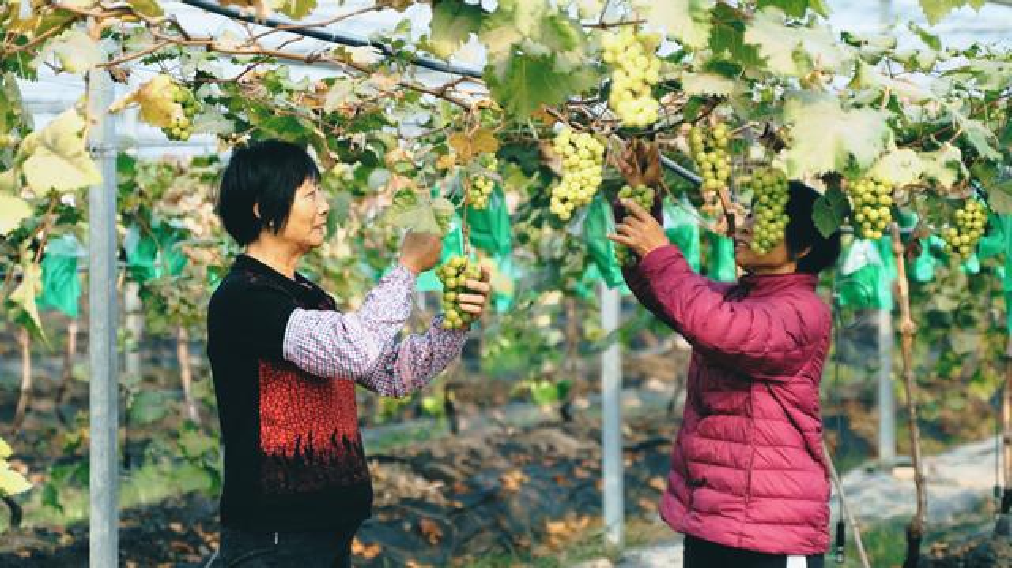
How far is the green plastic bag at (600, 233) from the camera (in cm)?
463.3
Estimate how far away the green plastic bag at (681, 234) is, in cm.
510.9
